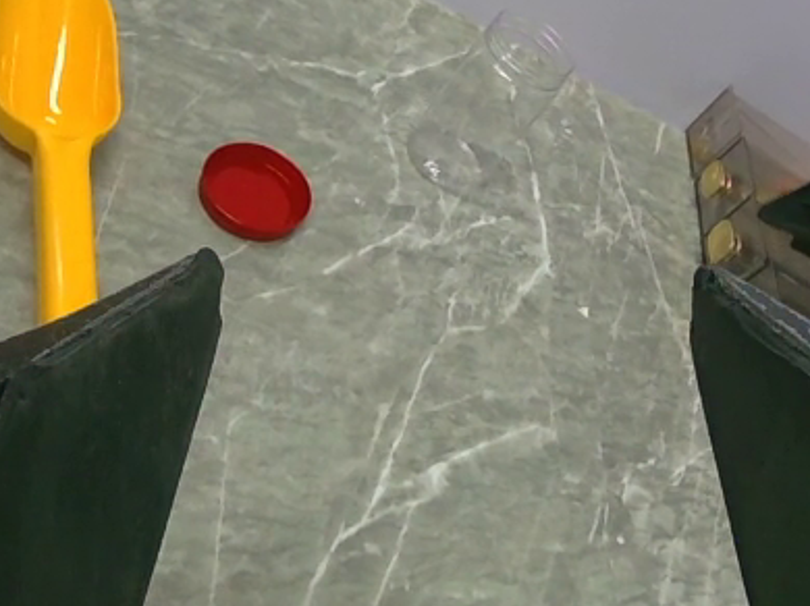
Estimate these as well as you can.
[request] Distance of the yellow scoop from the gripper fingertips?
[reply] Approx. 32.7 cm.
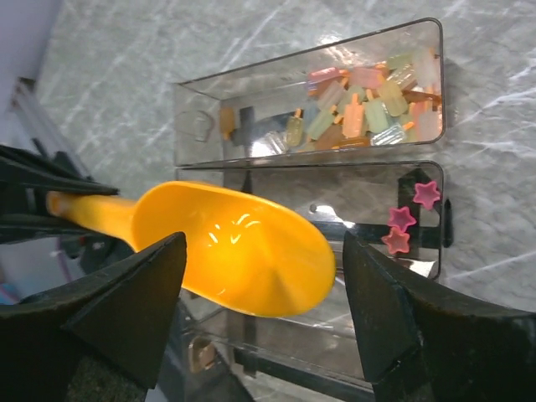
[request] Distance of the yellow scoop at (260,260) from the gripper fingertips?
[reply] Approx. 2.7 cm.
